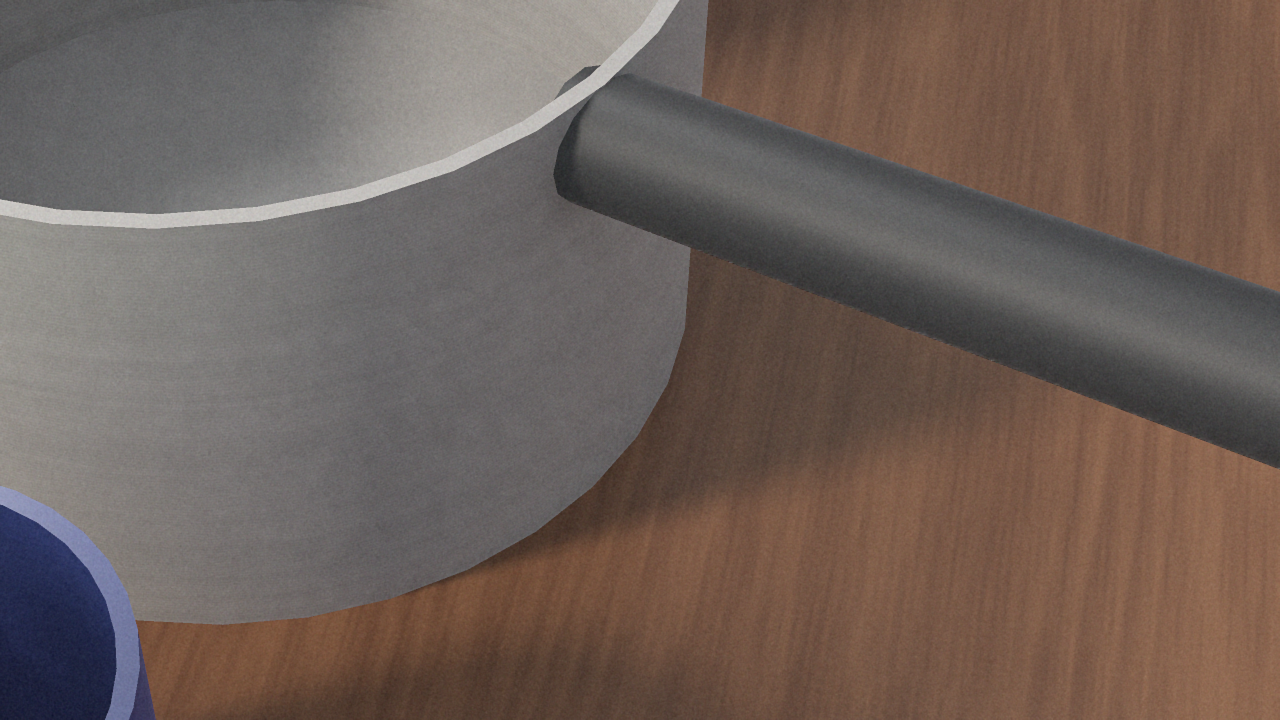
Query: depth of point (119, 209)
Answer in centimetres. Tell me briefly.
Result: It's about 52 cm away.
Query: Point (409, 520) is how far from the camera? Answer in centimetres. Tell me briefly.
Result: 45 cm from the camera.
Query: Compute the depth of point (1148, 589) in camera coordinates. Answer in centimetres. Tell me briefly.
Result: Somewhere near 47 cm.
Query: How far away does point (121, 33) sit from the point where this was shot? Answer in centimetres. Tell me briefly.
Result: 56 cm.
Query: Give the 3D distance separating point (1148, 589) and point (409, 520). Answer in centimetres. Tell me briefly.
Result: It's about 13 cm.
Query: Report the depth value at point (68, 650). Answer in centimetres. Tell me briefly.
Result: Around 39 cm.
